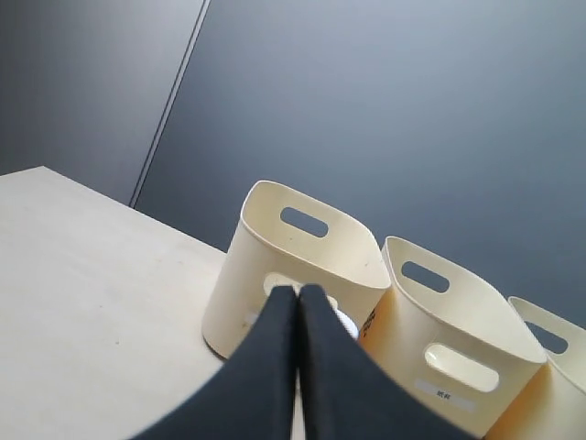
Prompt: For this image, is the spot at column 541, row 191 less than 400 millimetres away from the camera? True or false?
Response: false

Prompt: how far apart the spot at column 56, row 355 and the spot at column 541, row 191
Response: 933 millimetres

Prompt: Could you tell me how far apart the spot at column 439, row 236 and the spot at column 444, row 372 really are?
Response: 583 millimetres

